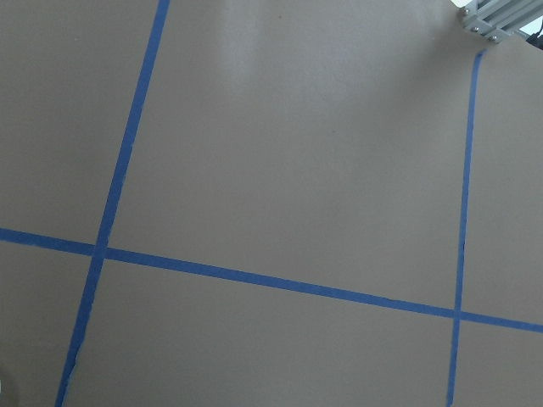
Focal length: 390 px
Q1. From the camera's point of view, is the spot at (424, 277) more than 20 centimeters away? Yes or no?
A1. yes

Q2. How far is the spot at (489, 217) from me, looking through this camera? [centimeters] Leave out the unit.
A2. 50.3

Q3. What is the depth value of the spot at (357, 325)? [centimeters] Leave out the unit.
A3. 42.0

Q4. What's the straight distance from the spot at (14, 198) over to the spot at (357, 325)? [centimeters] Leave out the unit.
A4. 34.5

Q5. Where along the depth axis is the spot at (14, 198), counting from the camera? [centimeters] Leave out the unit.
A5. 32.5

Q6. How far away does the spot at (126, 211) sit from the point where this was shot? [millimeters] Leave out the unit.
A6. 354

